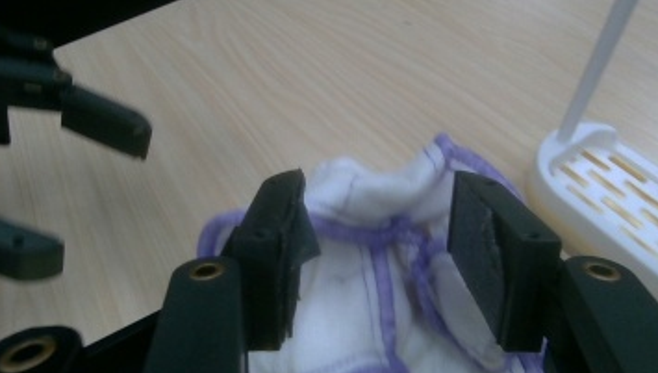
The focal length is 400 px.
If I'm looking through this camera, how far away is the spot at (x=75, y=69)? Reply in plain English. Seen from the camera, the spot at (x=75, y=69) lies at a depth of 13.9 in.
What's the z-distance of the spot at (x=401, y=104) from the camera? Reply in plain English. The spot at (x=401, y=104) lies at roughly 11.3 in from the camera.
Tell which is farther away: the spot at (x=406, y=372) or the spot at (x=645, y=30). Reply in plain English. Out of the spot at (x=406, y=372) and the spot at (x=645, y=30), the one further from the camera is the spot at (x=645, y=30).
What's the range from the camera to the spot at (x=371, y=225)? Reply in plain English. The distance between the camera and the spot at (x=371, y=225) comes out to 6.8 in.
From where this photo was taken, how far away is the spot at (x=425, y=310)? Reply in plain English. The distance from the camera to the spot at (x=425, y=310) is 6.7 in.
